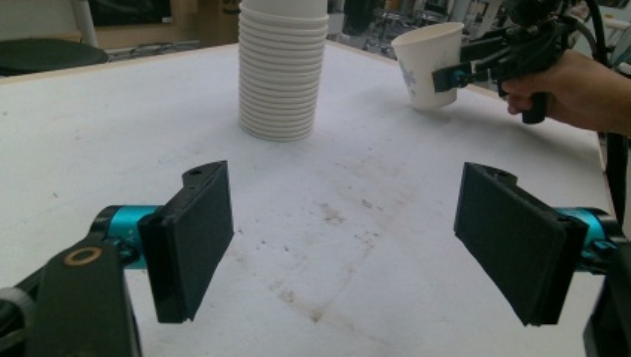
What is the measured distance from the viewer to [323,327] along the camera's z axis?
15.3 centimetres

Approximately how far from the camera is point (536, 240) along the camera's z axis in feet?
0.238

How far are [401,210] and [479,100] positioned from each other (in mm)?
334

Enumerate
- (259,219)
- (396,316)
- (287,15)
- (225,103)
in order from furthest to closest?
(225,103), (287,15), (259,219), (396,316)

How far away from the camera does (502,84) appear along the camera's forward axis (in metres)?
0.349

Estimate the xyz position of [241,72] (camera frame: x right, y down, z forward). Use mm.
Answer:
(-62, -89, 272)

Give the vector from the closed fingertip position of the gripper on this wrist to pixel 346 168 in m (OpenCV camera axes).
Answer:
(0.016, -0.015, 0.155)

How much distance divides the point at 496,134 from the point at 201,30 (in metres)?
2.646

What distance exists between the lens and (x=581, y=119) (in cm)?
34.6

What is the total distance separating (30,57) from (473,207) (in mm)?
1208

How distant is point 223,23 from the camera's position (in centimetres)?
233.8

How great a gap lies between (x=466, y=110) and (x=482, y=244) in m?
0.383

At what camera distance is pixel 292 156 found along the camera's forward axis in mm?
271

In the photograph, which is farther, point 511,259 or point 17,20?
point 17,20

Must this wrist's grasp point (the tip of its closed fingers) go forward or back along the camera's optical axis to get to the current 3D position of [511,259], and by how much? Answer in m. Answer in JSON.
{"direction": "back", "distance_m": 0.032}

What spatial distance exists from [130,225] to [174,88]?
0.317 meters

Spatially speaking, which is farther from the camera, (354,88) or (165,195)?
(354,88)

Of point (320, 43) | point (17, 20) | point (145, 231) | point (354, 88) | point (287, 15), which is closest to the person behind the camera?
point (145, 231)

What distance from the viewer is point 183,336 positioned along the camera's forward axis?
14.0 centimetres

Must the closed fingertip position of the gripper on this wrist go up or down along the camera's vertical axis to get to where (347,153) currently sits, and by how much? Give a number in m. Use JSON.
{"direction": "up", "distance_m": 0.029}

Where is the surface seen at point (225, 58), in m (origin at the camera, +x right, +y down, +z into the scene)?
(-0.128, -0.169, 0.455)

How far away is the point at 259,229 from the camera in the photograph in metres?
0.199

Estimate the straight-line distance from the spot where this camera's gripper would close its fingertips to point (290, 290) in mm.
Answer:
77

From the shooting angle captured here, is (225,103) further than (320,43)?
Yes

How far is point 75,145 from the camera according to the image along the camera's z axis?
24.2 centimetres

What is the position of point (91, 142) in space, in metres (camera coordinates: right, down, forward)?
(-0.174, -0.028, 0.249)

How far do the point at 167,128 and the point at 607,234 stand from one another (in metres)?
0.292
